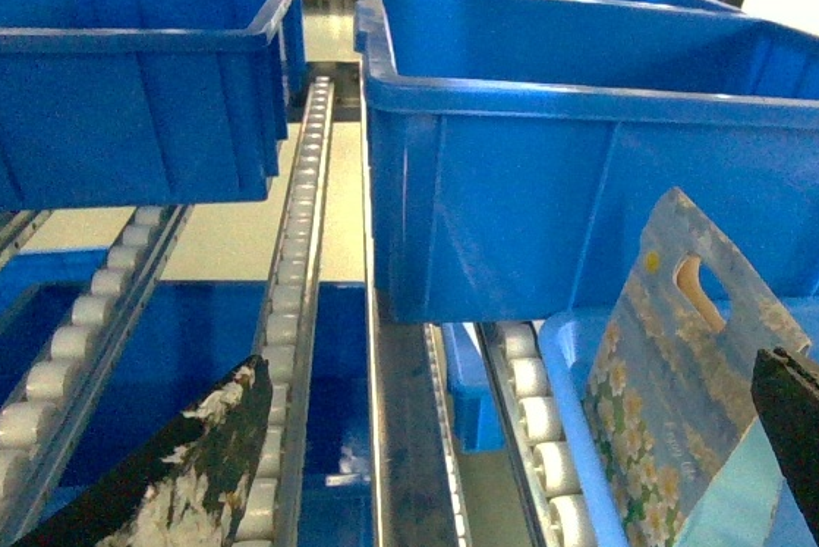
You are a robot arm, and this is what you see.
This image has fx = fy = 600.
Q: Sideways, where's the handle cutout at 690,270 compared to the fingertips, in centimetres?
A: That's 9.2 centimetres to the right.
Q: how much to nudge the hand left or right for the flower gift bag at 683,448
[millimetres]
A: 84 millimetres to the right or so.
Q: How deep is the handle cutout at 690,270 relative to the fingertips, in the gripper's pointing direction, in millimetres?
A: It's 147 millimetres.
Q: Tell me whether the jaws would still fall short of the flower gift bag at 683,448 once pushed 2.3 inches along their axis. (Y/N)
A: Y
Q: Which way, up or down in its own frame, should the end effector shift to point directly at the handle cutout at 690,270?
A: Go down.
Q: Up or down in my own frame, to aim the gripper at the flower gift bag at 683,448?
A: Move down.
